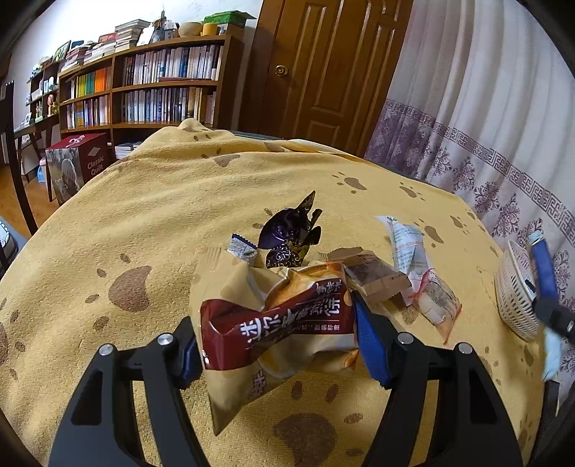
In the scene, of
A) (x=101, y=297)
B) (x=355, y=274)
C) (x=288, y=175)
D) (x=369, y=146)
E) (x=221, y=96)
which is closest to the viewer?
(x=101, y=297)

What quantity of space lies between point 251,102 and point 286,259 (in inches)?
51.61

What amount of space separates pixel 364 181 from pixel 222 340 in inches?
15.51

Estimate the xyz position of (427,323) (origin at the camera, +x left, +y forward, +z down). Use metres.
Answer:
(-0.144, 0.178, 0.088)

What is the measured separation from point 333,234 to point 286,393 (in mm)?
178

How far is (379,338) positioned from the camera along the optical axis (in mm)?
75

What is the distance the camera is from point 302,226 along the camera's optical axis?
0.141 metres

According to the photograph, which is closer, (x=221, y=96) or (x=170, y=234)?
(x=170, y=234)

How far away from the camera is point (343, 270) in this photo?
109 millimetres

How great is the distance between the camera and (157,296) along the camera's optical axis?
139 mm

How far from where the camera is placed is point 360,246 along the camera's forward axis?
246 millimetres

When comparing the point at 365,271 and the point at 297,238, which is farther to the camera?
the point at 365,271

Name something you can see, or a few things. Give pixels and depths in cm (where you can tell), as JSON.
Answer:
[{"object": "small silver sachet", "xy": [242, 249], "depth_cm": 18.8}, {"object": "clear packet", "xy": [420, 273]}, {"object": "brown bar", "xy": [373, 276], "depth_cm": 17.1}, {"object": "tan bag", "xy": [272, 323], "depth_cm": 7.7}]

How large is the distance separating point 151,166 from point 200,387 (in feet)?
0.876

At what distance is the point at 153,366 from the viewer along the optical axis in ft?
0.184

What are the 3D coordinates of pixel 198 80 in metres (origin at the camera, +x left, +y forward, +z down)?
(0.455, 0.874, -0.817)

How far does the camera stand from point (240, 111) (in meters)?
1.187

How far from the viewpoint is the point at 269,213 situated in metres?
0.246
